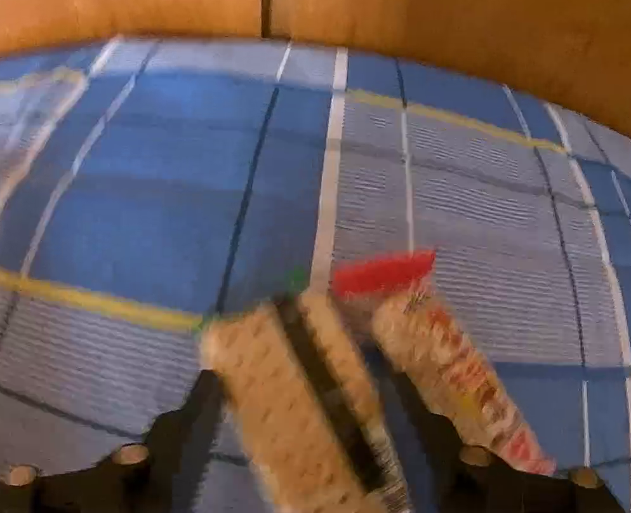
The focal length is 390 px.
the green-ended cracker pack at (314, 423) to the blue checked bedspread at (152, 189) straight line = 12.8 centimeters.
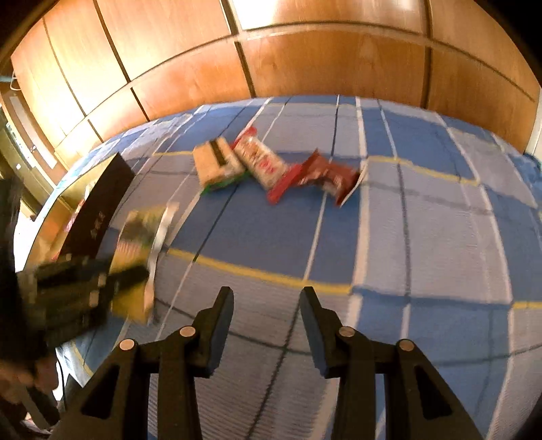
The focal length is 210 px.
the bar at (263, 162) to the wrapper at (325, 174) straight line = 6.5 centimeters.
